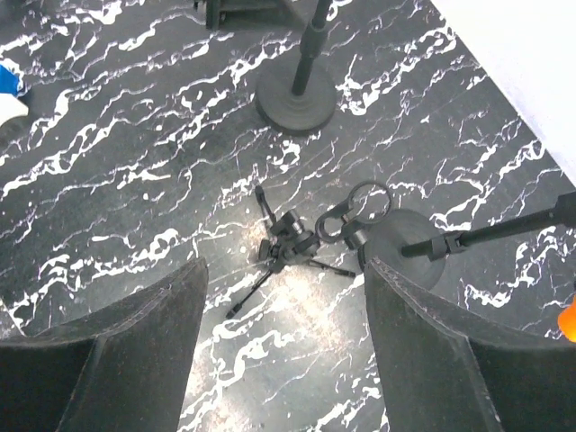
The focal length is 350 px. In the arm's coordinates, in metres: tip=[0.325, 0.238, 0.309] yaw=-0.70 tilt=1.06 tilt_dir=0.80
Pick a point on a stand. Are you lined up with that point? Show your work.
Stand: pixel (294, 94)
Spot straight below the gripper: (258, 281)
Gap right in the picture ~ 0.043 m
Gap up in the picture ~ 0.239 m
Picture right, in the arm's axes = (cos(yaw), sin(yaw)) = (cos(-0.70), sin(-0.70)) = (0.765, -0.644)
Picture up, in the arm's axes = (-sin(yaw), cos(yaw)) = (0.644, 0.765)
Move = gap right * picture right + gap up * picture up = 0.043 * (0.765, -0.644) + 0.239 * (0.644, 0.765) = (0.187, 0.155) m
Target = tip + move = (0.325, 0.238) + (0.187, 0.155) = (0.512, 0.393) m
Distance to move = sqrt(0.187**2 + 0.155**2) = 0.243 m
Lined up (within 0.02 m)? 0.243 >= 0.02, so no
